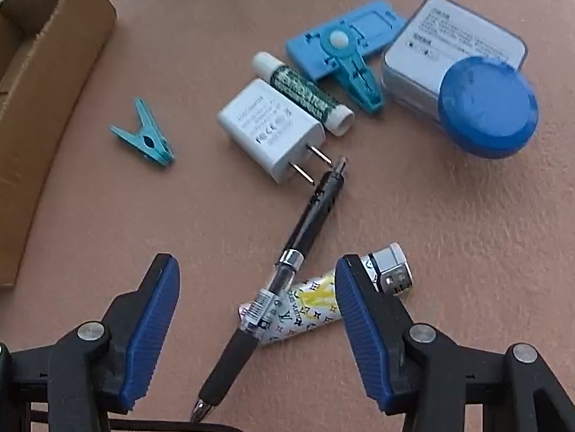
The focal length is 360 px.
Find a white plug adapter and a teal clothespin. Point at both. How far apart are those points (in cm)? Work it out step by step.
White plug adapter: pixel (261, 120), depth ≈ 18.5 cm
Teal clothespin: pixel (340, 40), depth ≈ 18.3 cm
Offset in the image plane ≈ 6.1 cm
Depth offset = 18.5 - 18.3 = 0.2 cm
Straight-line distance = √(offset in the image plane² + depth offset²) = √(6.1² + 0.2²) = 6.1 cm
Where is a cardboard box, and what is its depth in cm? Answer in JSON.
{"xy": [7, 104], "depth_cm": 19.8}
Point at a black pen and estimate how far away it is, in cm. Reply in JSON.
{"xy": [245, 340], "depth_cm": 14.7}
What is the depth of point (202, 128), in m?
0.22
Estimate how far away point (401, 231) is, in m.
0.16
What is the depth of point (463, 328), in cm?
13.7
